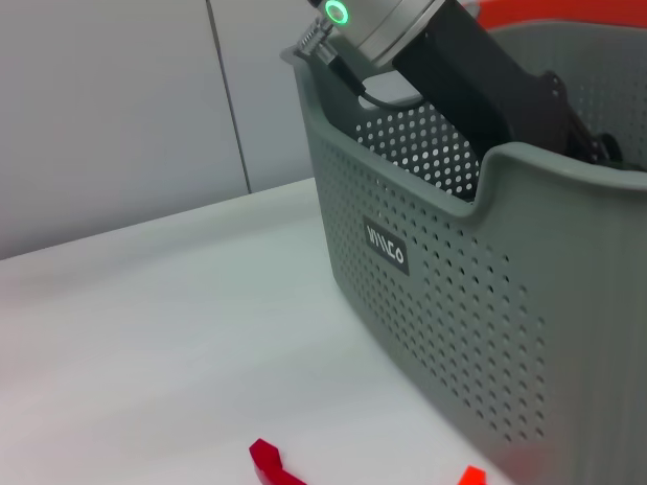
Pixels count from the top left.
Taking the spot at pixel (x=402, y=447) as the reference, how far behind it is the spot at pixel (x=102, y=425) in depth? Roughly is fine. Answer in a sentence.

The gap is 6 cm.

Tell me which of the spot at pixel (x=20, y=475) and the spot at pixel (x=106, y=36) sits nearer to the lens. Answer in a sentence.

That would be the spot at pixel (x=20, y=475).

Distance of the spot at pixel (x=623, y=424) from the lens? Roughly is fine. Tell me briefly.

Somewhere near 24 cm.

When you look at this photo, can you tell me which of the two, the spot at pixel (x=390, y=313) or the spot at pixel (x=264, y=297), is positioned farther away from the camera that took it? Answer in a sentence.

I think the spot at pixel (x=264, y=297).

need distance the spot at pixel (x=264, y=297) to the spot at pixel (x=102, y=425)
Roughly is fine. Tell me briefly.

Just about 16 cm.

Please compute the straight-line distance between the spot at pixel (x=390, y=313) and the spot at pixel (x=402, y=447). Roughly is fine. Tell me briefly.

8 cm

